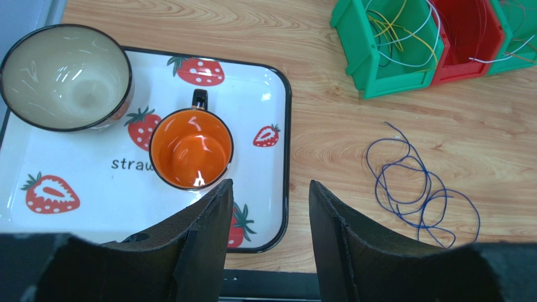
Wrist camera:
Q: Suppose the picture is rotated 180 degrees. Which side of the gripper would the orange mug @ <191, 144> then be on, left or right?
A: Right.
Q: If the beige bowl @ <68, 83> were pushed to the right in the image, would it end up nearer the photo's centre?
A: Yes.
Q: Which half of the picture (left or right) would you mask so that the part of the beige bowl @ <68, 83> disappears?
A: Left.
